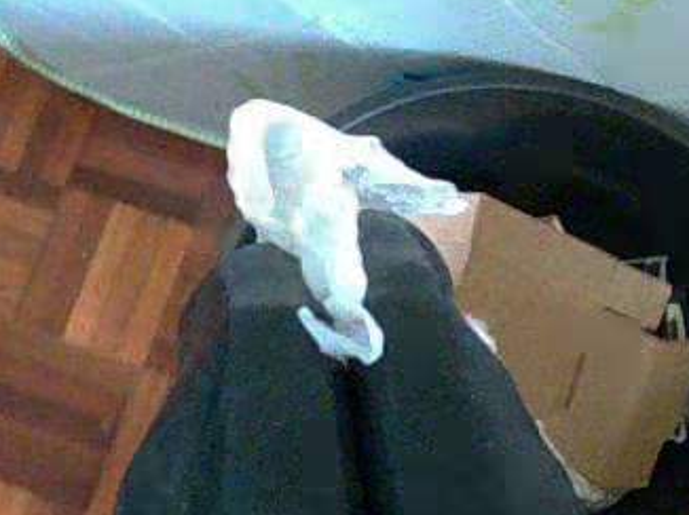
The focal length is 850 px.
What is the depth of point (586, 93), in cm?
42.5
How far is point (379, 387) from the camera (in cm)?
6.3
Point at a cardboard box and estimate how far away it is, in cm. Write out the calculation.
Pixel: (567, 313)
Opposite edges: (506, 205), (661, 444)
Size in the image = sqrt((661 - 506)^2 + (444 - 205)^2) = 285 px
Real size ≈ 16.0 cm
Depth = focal length * real size / size in the image = 850 * 16.0 / 285 = 47.7 cm
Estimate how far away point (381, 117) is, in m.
0.444
